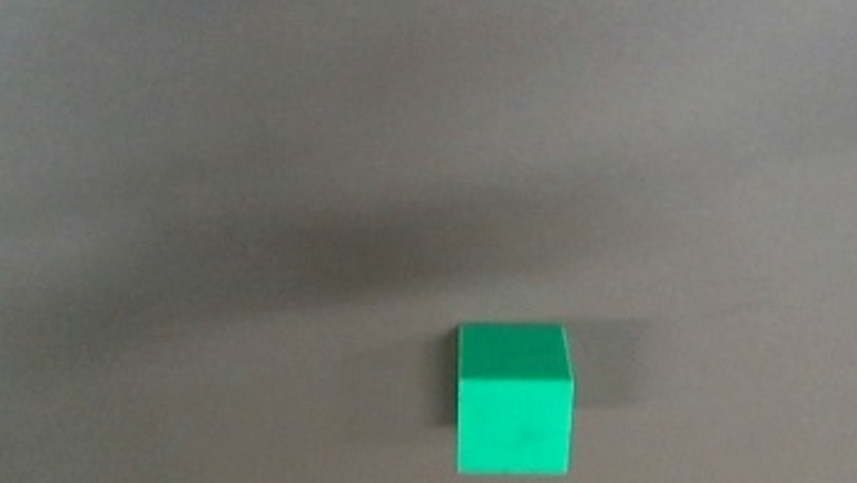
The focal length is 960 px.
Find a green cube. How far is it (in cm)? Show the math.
Location: (515, 402)
Edges: (515, 324), (515, 474)
Apparent size = 474 - 324 = 150 px
True size ≈ 4.8 cm
Distance from the camera = focal length * true size / apparent size = 960 * 4.8 / 150 = 30.7 cm
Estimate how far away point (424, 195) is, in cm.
30.3
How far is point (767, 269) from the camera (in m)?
0.315
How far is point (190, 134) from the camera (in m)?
0.293
